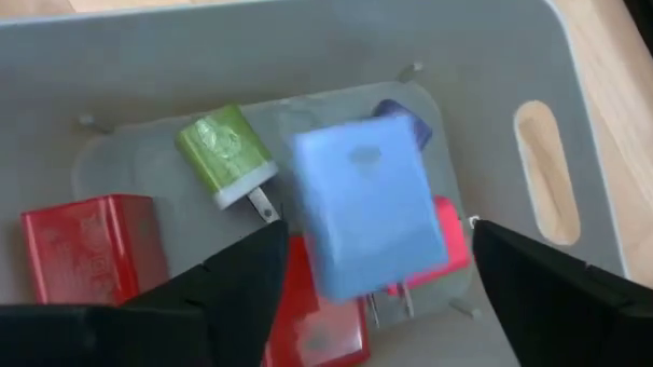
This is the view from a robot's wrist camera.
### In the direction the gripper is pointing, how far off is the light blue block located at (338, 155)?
roughly 1.4 centimetres

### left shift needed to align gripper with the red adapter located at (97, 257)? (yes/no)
yes

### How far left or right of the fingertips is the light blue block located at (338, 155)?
1.3 centimetres to the left

